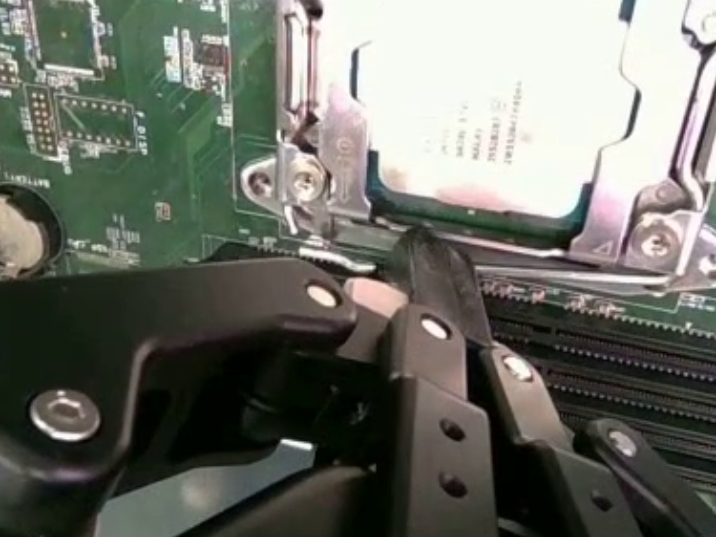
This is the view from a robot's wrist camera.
When point x=573, y=291 and point x=386, y=320 are compared by distance to the camera, the closer is point x=386, y=320.
Going straight from point x=505, y=279 to point x=361, y=56 covers 5.4 cm.
The z-distance from the camera to the cpu seen at x=501, y=83 is 13.5 cm.
The real-world distance between the cpu seen at x=501, y=83 and point x=386, y=320 is approximately 4.7 cm.
The distance between the lens and point x=451, y=381 is 10.9 cm.
The distance from the camera to point x=346, y=214 is 15.7 cm.
The range from the camera to point x=505, y=279 is 15.9 cm.
